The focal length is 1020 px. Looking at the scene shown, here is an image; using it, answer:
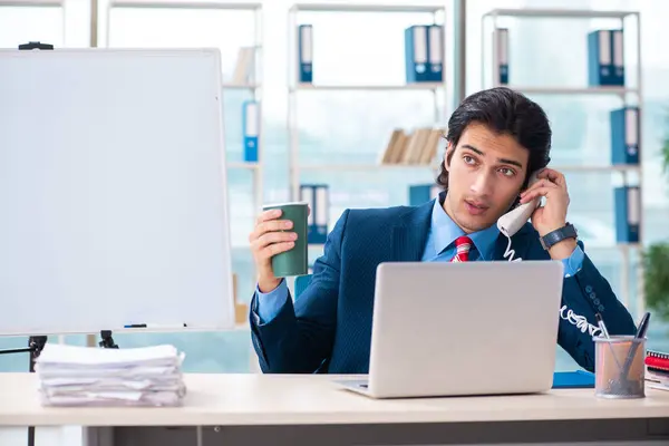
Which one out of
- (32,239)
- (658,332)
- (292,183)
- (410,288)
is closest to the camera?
(410,288)

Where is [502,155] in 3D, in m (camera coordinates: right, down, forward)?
(0.37, -0.15, 2.25)

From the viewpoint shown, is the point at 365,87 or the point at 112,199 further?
the point at 365,87

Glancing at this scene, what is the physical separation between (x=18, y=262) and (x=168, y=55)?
1.73 ft

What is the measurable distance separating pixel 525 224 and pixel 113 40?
3224 millimetres

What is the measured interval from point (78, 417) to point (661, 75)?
17.1 ft

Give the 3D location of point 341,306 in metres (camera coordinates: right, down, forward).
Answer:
(0.02, 0.18, 2.27)

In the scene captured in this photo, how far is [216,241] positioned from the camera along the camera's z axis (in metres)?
2.12

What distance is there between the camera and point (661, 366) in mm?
1833

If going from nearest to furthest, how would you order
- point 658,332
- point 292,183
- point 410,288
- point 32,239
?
1. point 410,288
2. point 32,239
3. point 292,183
4. point 658,332

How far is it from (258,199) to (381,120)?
83 cm

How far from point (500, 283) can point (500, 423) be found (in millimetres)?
224

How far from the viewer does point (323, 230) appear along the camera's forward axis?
4938 mm

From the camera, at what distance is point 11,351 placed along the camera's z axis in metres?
2.21

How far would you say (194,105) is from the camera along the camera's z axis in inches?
84.4

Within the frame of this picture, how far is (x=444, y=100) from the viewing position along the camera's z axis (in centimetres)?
516

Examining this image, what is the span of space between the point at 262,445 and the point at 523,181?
3.26 ft

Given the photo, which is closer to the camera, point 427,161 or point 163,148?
point 163,148

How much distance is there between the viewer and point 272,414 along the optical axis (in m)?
1.45

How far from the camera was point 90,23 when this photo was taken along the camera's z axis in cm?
493

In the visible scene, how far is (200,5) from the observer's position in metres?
5.00

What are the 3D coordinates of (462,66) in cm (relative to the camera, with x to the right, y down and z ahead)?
(66, -81, 531)

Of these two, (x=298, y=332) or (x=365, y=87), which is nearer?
(x=298, y=332)
